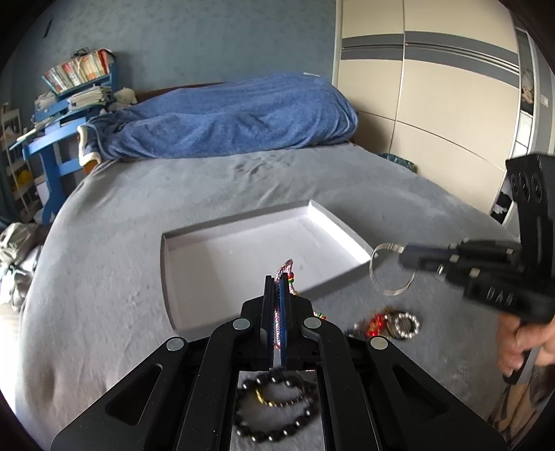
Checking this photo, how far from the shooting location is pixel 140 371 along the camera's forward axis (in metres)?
0.047

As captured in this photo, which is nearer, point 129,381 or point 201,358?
point 129,381

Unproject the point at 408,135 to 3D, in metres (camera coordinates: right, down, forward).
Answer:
(0.922, -0.662, 1.193)

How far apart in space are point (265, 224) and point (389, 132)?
147.1 centimetres

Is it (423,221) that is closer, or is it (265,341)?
(265,341)

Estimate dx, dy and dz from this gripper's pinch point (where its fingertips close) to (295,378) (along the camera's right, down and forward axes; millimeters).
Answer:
(18, 113, 44)

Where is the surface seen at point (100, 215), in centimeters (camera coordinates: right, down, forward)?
(-44.9, -3.5, 40.4)

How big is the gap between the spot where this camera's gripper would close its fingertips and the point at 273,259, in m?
0.201

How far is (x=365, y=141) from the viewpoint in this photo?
1597 mm

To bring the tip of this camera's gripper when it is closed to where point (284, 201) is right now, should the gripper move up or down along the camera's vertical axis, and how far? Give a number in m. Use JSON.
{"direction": "up", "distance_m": 0.103}

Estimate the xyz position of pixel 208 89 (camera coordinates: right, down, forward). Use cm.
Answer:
(-38.0, -77.5, 95.3)

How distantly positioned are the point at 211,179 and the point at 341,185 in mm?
377

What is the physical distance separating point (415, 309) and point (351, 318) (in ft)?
0.352

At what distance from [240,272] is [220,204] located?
22.3cm

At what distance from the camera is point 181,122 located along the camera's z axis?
81.1 cm

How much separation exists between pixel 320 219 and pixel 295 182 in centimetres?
21.7

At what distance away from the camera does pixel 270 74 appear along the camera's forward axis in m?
1.456

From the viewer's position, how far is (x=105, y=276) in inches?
10.44

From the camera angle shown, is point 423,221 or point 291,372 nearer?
point 291,372

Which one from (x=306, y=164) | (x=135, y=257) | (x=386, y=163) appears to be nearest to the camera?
(x=135, y=257)

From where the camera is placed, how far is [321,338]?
0.227ft

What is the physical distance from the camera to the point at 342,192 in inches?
22.15

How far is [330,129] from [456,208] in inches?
26.31

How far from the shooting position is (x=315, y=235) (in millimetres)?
385

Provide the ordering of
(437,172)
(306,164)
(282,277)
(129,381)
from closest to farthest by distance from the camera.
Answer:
(129,381) → (282,277) → (306,164) → (437,172)

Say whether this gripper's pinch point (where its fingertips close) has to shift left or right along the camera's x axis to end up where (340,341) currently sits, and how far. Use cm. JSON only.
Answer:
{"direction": "right", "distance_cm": 2.3}

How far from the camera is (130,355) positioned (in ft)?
0.581
